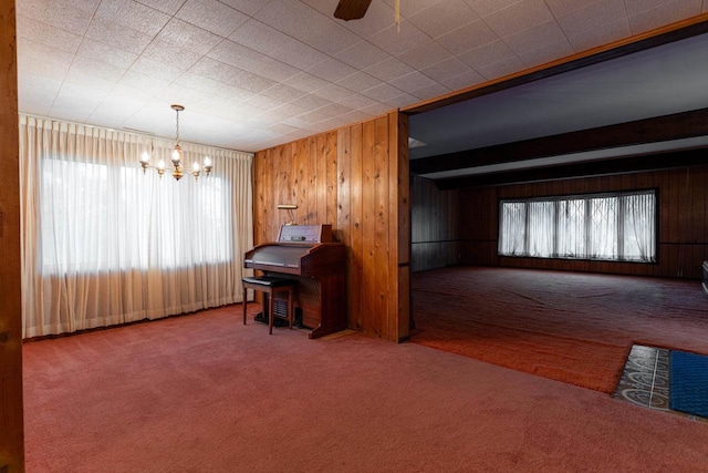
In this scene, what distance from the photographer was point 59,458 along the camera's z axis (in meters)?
1.83

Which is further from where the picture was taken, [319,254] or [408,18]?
[319,254]

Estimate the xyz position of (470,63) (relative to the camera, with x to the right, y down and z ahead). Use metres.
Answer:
(0.86, -1.28, 2.61)

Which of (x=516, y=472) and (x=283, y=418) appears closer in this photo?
(x=516, y=472)

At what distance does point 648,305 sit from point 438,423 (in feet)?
16.3

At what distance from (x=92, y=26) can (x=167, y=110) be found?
1518 mm

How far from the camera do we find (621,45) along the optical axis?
2.27 m

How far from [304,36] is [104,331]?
400 cm

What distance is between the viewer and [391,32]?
2.18 metres

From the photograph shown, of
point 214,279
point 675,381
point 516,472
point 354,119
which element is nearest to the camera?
point 516,472

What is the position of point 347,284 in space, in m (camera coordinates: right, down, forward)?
(-0.07, 0.56, 4.16)

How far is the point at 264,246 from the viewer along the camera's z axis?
15.1 feet

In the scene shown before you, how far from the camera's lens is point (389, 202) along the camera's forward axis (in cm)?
365

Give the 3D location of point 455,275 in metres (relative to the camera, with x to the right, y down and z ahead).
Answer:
(2.52, 0.97, 8.78)

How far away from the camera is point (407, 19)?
80.4 inches

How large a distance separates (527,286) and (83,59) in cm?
736

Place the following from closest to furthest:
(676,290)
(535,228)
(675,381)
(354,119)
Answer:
(675,381) < (354,119) < (676,290) < (535,228)

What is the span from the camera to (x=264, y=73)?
2754mm

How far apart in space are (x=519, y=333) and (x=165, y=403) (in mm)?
3461

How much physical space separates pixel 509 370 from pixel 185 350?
9.79 feet

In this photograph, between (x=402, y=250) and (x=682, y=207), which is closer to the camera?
(x=402, y=250)

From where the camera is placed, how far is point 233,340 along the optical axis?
375 centimetres

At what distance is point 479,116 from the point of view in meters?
4.47
